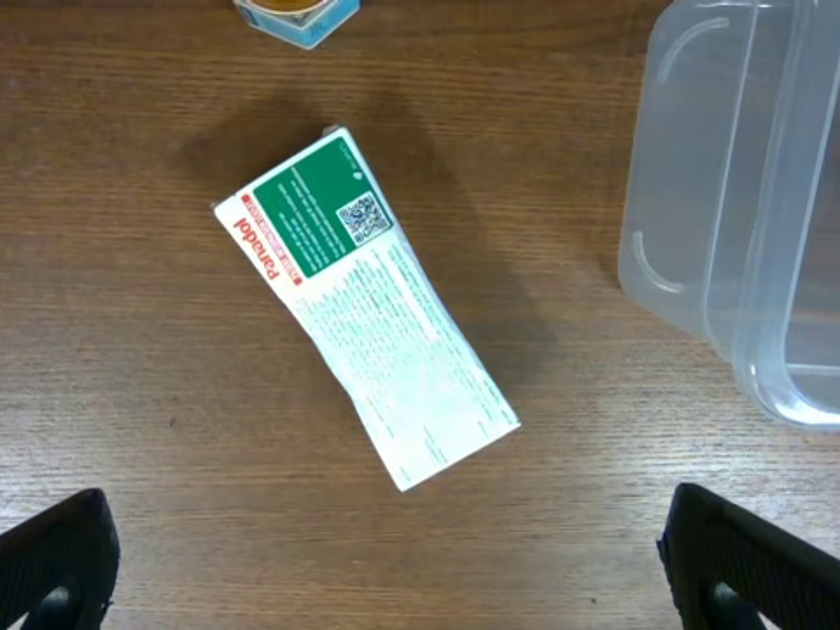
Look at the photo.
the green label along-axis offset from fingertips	11.2 cm
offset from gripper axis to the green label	left: 2.4 cm, then up: 2.4 cm
